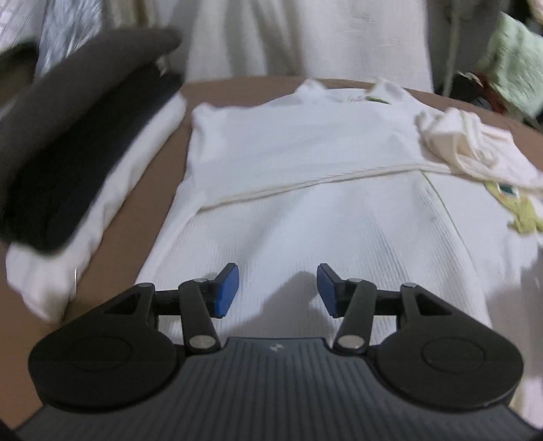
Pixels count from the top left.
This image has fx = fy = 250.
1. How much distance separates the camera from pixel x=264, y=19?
It's 58.0 cm away.
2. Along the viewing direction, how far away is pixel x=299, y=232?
Its depth is about 19.1 cm.
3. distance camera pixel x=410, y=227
18.9 cm or so.
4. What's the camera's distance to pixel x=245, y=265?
It's roughly 17.5 cm from the lens.
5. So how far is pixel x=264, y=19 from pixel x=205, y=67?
Close to 27.3 cm.
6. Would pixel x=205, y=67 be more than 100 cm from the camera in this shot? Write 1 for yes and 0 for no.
0
